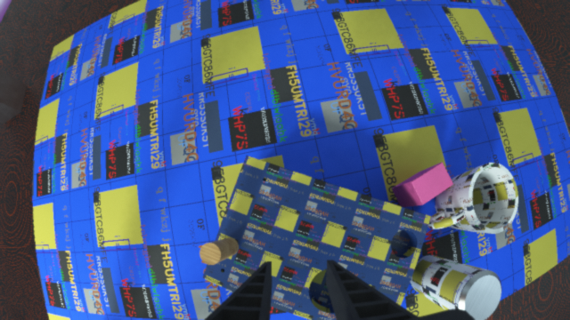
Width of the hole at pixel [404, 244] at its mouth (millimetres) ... 31 mm
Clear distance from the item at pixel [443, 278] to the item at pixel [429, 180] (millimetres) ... 74 mm
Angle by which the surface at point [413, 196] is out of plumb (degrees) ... 1 degree
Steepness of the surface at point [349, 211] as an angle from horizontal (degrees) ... 0 degrees
